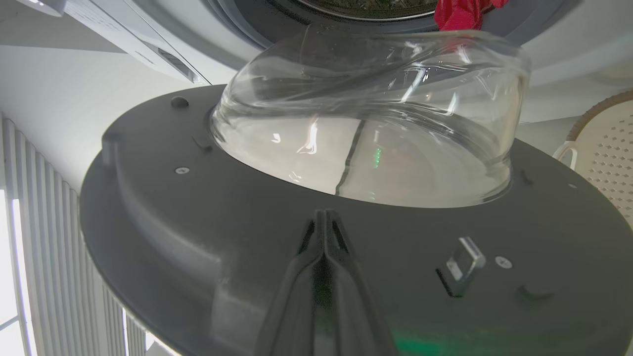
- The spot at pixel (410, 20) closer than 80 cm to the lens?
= Yep.
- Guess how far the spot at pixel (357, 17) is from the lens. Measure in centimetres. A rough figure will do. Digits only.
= 33
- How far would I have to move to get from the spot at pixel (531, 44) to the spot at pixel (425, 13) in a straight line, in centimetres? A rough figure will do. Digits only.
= 14
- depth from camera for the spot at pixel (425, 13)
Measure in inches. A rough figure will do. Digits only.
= 13
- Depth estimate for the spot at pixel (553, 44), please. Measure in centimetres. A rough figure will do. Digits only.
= 24
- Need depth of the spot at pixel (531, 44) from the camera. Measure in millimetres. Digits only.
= 247
